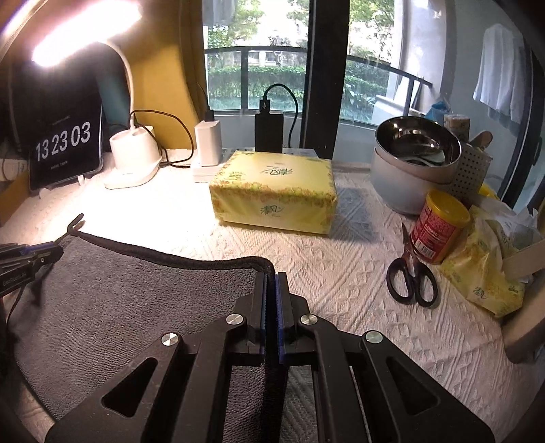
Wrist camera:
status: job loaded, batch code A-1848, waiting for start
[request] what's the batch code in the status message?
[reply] the batch code is A-1848.
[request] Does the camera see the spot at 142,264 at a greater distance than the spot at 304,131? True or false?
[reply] false
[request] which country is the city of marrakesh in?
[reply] marrakesh is in morocco.
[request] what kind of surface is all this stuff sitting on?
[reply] a table with a light, textured cover
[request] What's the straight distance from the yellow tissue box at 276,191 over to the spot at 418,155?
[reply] I get 18.9 centimeters.
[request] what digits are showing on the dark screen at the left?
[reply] the screen shows 13:03.
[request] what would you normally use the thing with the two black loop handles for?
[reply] it's a pair of scissors, used for cutting things like paper or packaging.
